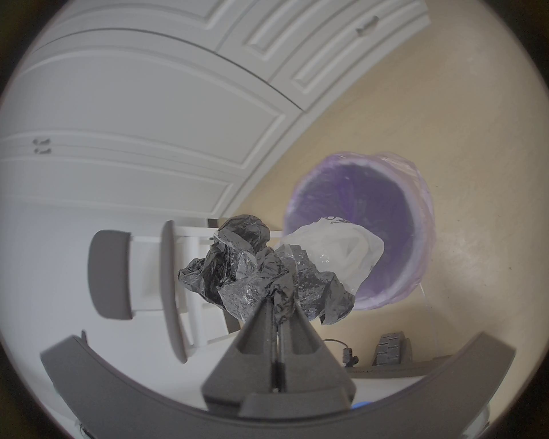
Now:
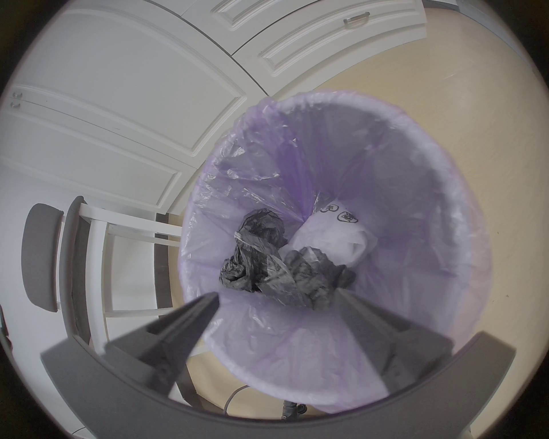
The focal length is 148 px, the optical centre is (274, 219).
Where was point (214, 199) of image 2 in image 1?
[298, 214]
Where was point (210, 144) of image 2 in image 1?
[256, 157]
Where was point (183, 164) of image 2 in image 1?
[234, 176]
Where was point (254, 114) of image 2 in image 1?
[325, 165]
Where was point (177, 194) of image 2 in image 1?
[229, 200]
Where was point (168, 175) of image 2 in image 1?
[222, 187]
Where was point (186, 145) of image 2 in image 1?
[236, 161]
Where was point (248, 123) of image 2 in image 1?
[321, 170]
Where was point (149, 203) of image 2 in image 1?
[205, 211]
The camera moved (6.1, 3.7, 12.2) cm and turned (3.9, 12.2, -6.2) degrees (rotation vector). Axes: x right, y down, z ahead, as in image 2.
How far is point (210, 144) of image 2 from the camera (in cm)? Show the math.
In image 1: (256, 157)
Lens distortion: too large to triangulate
Depth ≈ 50.1 cm
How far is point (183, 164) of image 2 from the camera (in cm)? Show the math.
In image 1: (234, 176)
Lens distortion: too large to triangulate
Depth ≈ 52.9 cm
